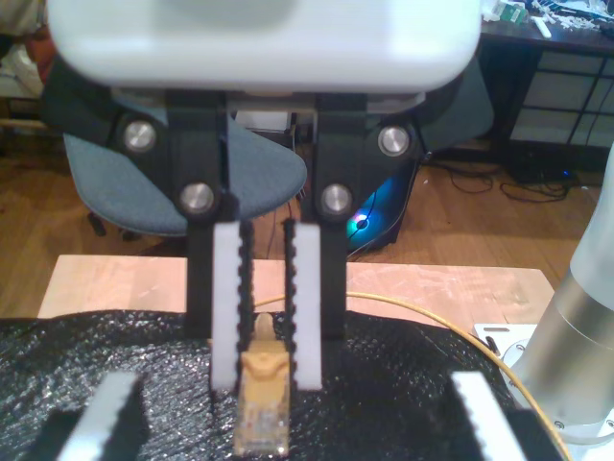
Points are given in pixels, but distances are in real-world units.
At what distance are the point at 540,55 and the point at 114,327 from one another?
2.20 meters

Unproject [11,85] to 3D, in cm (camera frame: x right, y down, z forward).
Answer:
(-85.3, -42.7, 169.4)

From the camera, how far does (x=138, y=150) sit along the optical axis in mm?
143

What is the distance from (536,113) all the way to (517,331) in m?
2.02

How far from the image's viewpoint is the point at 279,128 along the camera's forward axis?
224.3 centimetres

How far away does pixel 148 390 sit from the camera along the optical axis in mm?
469

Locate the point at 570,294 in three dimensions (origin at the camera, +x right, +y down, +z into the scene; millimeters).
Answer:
(236, 53, 531)

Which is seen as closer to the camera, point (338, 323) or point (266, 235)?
point (338, 323)

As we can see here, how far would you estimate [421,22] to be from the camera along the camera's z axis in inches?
4.84

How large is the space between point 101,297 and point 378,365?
32.8 centimetres

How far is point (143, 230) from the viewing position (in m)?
1.21

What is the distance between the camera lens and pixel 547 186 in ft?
8.37

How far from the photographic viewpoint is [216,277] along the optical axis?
147 mm

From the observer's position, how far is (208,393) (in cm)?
47.6

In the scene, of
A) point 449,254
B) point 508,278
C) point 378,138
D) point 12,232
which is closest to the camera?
point 378,138

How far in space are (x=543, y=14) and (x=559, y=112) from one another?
74.1 cm

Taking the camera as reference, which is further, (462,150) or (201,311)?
(462,150)

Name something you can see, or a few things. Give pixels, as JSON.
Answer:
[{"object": "cable", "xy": [261, 413]}]
